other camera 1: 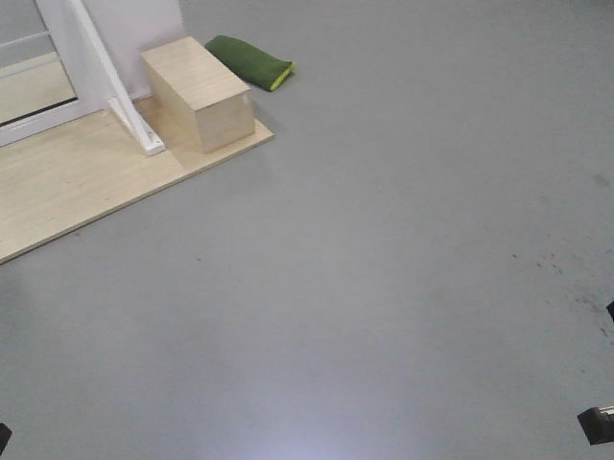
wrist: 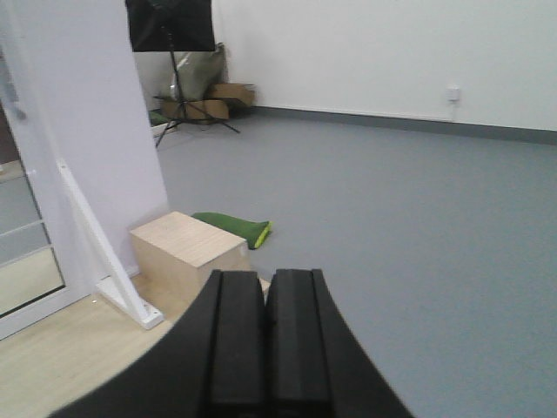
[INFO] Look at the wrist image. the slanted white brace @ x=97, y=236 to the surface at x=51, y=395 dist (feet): 1.6
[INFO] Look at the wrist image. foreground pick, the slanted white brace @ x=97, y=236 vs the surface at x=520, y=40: slanted white brace @ x=97, y=236
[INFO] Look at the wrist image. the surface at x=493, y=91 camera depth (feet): 9.7
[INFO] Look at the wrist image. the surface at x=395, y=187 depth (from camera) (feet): 8.1
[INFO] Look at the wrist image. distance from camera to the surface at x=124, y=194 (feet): 5.6
